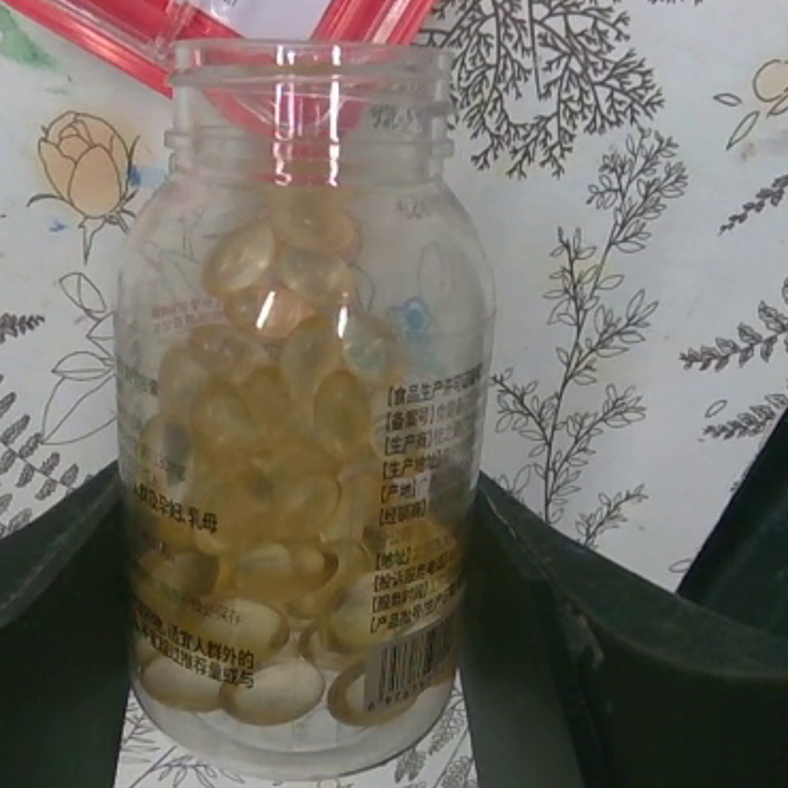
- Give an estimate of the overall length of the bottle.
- ~9.0 cm
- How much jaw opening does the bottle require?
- ~4.7 cm
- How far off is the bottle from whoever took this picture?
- ~9.5 cm
